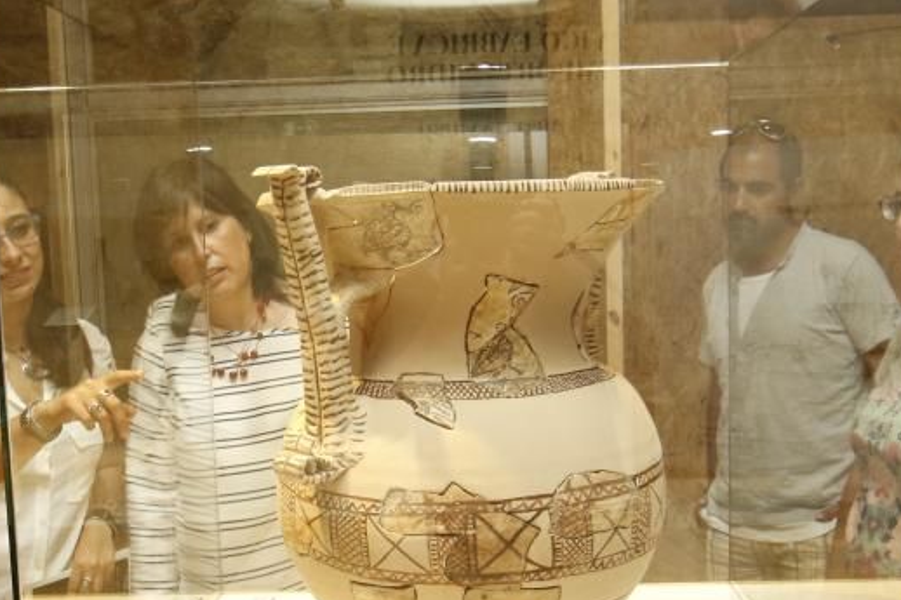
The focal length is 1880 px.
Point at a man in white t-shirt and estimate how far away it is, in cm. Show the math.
Pixel: (783, 366)
Edges: (776, 578), (787, 133)
Apparent span = sqrt((787 - 776)**2 + (578 - 133)**2) = 445 px
Real span ~ 68.4 cm
Depth = focal length * real span / apparent span = 1880 * 68.4 / 445 = 289.0 cm
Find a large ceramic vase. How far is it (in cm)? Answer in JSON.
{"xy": [461, 426], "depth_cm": 262.3}
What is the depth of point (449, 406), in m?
2.644
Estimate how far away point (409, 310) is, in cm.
271.4
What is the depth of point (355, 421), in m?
2.655
